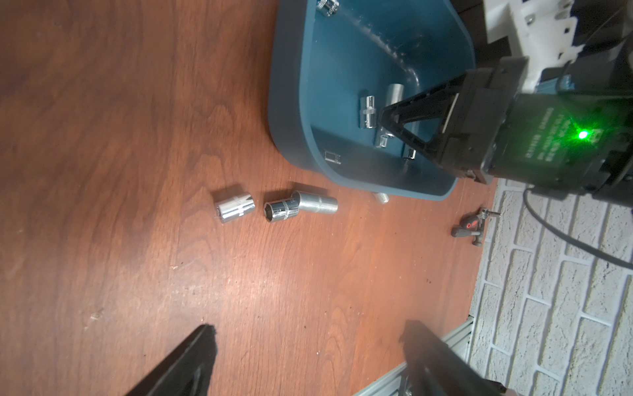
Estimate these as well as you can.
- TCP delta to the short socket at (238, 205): Left by 5.4 centimeters, up by 1.2 centimeters and forward by 8.1 centimeters.
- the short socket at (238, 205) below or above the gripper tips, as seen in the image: Above.
